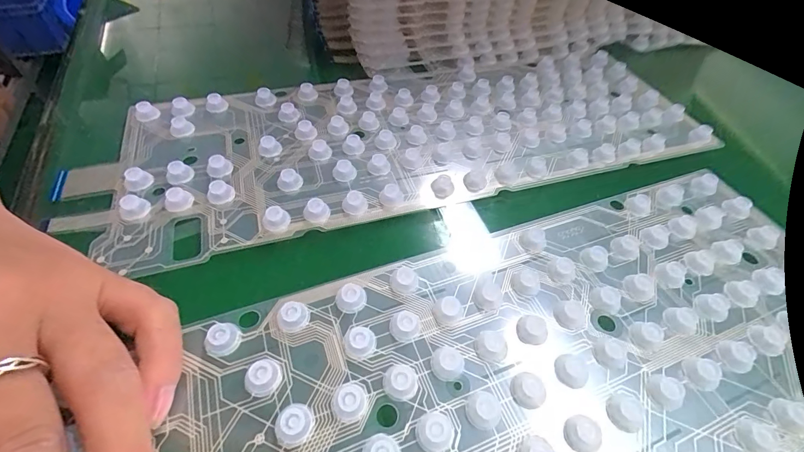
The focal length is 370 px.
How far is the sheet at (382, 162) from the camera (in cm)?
21.3
